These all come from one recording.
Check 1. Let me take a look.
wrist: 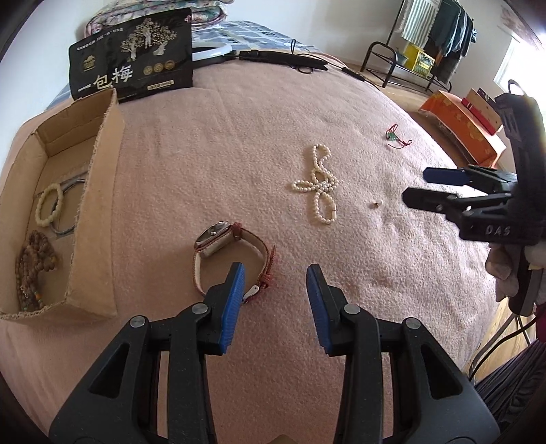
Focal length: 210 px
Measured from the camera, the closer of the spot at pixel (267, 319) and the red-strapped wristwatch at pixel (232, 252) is the spot at pixel (267, 319).
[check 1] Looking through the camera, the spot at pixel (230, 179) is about 0.195 m away.
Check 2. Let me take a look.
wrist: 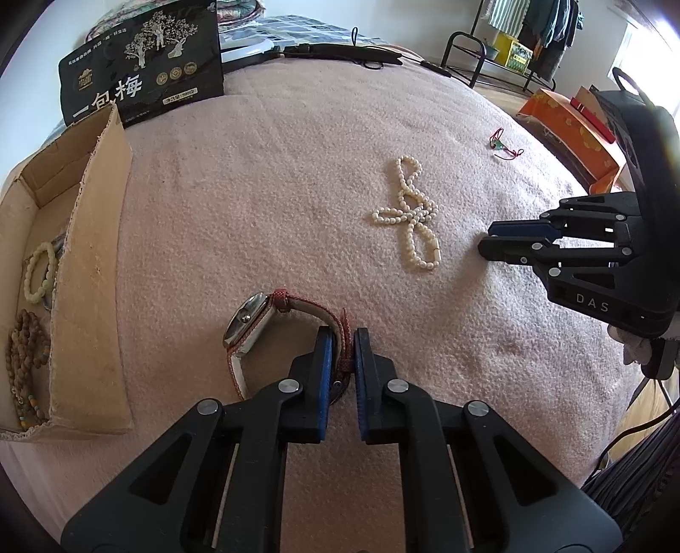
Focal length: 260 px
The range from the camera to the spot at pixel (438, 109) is 0.278 m.
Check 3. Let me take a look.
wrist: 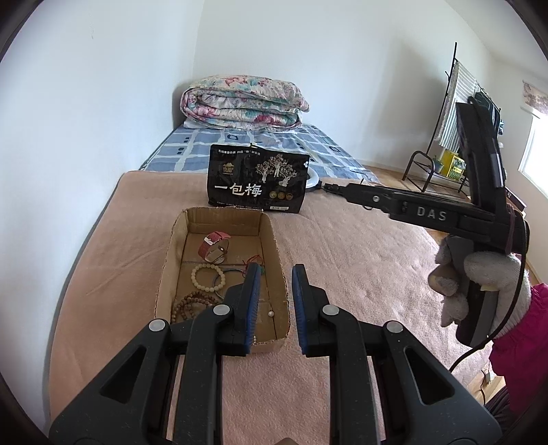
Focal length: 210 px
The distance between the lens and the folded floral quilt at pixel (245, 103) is 1.067 m.
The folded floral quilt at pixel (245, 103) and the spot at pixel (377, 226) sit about 0.956 m from each other.
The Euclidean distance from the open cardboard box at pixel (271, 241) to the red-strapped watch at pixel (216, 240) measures 0.096 m.
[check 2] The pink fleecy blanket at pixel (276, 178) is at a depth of 0.177 m.
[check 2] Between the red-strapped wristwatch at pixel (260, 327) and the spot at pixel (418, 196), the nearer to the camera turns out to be the red-strapped wristwatch at pixel (260, 327).
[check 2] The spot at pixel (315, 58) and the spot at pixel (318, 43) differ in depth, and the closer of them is the spot at pixel (315, 58).
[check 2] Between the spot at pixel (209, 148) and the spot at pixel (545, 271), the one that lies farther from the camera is the spot at pixel (209, 148).
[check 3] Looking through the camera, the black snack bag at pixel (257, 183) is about 0.497 m away.
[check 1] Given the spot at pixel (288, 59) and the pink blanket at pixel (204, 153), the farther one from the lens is the spot at pixel (288, 59).
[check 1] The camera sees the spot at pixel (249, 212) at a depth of 0.180 m.
